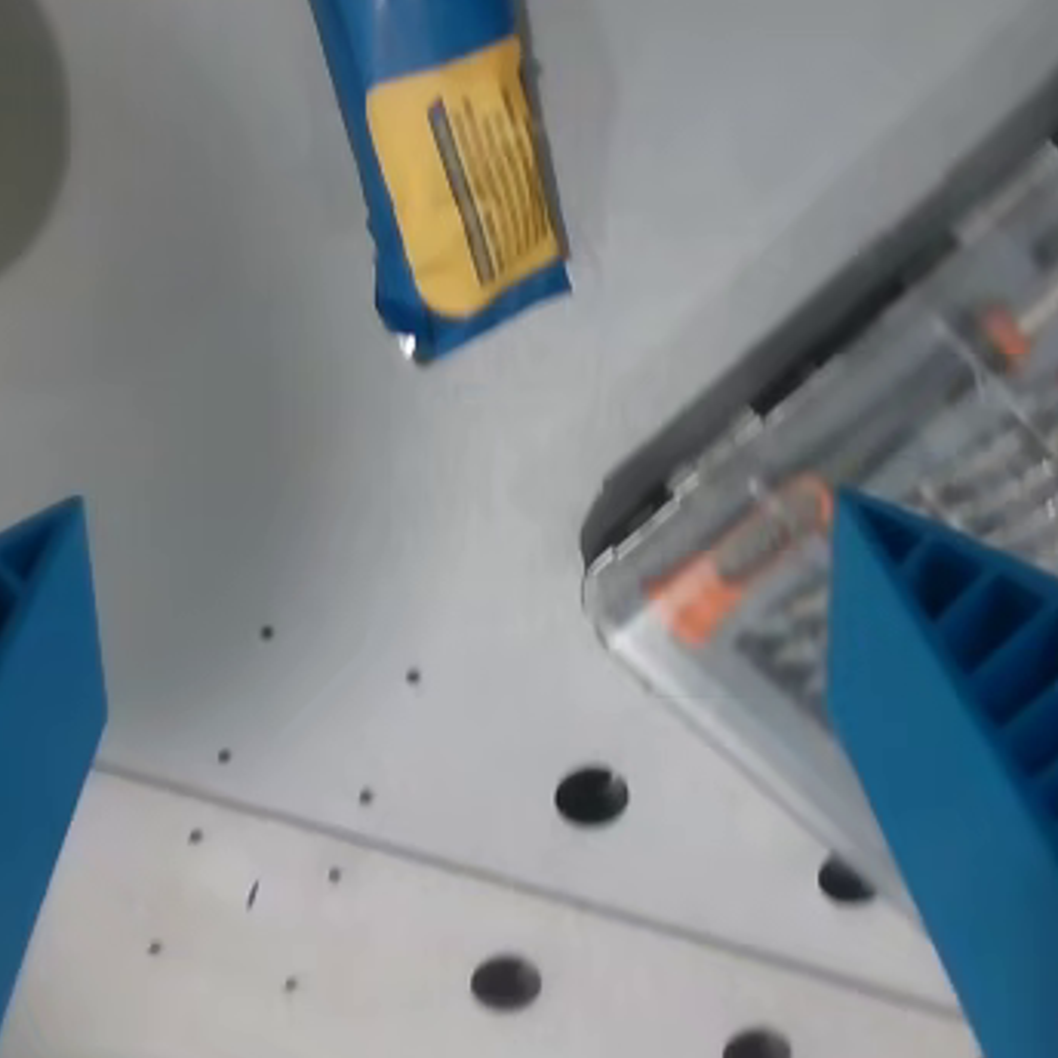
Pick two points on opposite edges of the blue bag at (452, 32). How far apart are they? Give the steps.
Physical size ≈ 3.8 cm
Endpoints: (327, 63), (522, 16)
Size in the image = sqrt((522 - 327)^2 + (63 - 16)^2) = 201 px
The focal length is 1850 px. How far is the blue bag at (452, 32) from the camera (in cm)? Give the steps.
Depth = focal length * physical size / size in the image = 1850 * 3.8 / 201 = 35.0 cm
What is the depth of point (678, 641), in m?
0.413
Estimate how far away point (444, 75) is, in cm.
35.0
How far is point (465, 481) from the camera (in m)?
0.418
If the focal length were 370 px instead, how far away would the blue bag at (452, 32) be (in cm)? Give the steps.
Depth = focal length * physical size / size in the image = 370 * 3.8 / 201 = 7.0 cm
